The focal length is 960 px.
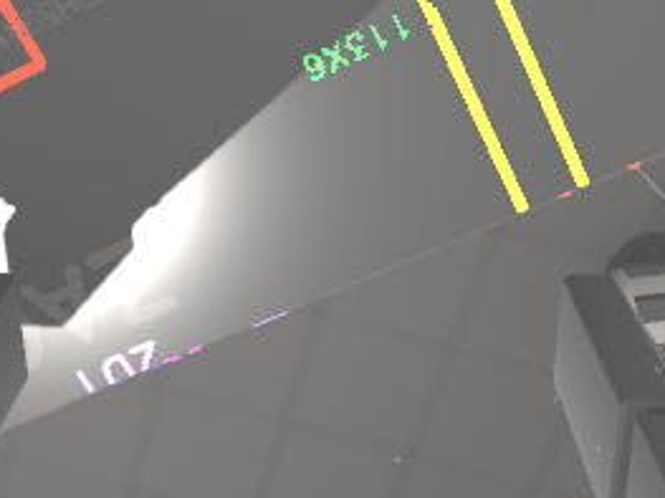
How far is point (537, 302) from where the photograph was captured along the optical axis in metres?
0.224

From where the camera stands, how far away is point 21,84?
12.6 centimetres

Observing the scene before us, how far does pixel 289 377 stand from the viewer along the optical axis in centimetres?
23.7

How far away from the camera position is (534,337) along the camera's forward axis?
0.749 feet

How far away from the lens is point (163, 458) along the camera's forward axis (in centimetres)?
24.9
